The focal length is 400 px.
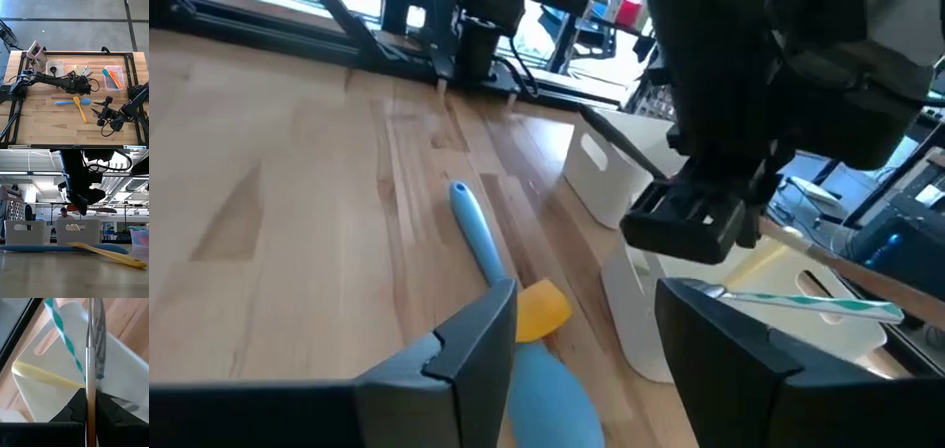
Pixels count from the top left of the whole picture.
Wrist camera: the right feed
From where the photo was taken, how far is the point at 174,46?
41.9 centimetres

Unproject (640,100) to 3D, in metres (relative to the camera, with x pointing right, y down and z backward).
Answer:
(0.127, -0.182, -0.598)

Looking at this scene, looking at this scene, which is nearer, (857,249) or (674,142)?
(674,142)

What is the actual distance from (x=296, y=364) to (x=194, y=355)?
0.152 feet

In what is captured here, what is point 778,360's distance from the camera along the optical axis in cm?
6.3

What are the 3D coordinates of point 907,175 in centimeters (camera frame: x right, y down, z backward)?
(240.9, -33.6, -273.1)

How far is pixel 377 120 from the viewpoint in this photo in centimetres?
44.7

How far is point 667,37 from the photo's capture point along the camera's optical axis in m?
0.190

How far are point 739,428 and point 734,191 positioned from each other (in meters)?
0.159

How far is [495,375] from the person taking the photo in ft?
0.262

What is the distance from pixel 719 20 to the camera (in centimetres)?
17.5

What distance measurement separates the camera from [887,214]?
99.53 inches

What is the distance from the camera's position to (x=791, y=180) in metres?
3.415

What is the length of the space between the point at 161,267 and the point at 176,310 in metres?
0.035

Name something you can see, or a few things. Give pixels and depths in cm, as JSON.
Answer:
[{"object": "blue spatula", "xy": [483, 250], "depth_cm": 32.8}, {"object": "teal-striped utensil", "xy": [802, 298], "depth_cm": 32.4}, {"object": "wooden worktop", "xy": [288, 201], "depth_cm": 30.9}, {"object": "yellow spatula", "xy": [541, 308], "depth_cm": 28.9}, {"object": "white bin", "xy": [627, 292], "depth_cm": 31.1}]

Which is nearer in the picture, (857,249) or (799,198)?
(857,249)

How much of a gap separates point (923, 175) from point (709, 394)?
139.17 inches

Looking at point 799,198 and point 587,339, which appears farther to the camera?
point 799,198
